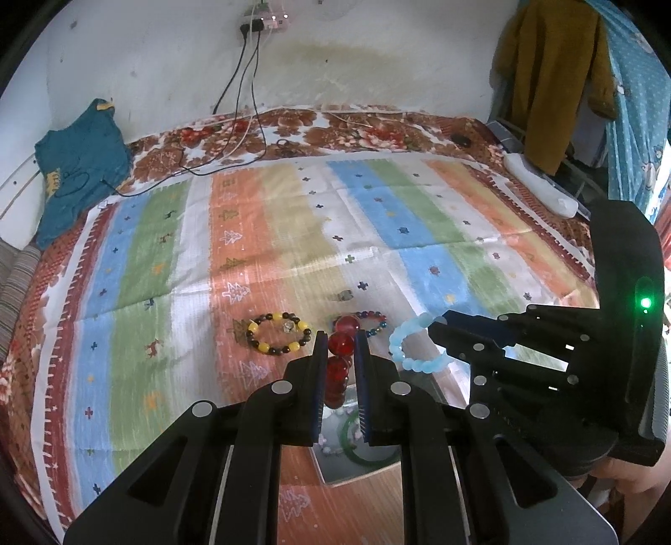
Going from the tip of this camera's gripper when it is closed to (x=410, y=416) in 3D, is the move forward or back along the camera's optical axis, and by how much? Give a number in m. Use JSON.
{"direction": "back", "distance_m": 0.067}

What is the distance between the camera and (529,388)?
0.299ft

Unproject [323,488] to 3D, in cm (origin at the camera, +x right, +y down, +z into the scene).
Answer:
(-1.7, 22.1, 20.2)

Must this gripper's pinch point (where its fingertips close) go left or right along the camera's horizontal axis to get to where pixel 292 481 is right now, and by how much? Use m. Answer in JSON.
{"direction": "left", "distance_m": 0.049}

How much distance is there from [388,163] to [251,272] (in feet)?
1.795

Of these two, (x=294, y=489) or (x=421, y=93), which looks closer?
(x=294, y=489)

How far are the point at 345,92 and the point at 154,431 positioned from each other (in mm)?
1150

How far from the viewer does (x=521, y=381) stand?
9.6cm

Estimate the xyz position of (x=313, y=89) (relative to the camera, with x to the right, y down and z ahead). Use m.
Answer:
(-0.103, -0.725, 0.802)

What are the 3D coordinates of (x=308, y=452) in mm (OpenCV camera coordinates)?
(-35, 190, 231)

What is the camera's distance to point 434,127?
3.039 ft

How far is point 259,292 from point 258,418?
324 mm

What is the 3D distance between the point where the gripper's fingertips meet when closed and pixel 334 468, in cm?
19.3

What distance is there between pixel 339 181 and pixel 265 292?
364 millimetres

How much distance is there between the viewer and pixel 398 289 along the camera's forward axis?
396mm

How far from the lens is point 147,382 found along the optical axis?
24.5 cm

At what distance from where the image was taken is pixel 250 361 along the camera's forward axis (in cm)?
29.6

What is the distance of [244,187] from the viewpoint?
548 millimetres

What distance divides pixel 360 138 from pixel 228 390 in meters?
0.843

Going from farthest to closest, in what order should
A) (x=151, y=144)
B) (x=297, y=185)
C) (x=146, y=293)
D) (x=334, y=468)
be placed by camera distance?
(x=151, y=144) > (x=297, y=185) > (x=146, y=293) > (x=334, y=468)

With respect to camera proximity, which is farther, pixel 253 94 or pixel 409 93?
pixel 409 93

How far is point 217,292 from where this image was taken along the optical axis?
0.358 meters

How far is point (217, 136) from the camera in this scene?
2.323 ft

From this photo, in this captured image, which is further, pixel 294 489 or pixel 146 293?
pixel 146 293

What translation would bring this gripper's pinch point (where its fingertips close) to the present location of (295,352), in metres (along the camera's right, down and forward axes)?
(-0.057, 0.062, 0.186)

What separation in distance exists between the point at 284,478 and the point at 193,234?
0.432m

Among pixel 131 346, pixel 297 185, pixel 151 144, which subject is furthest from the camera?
pixel 151 144
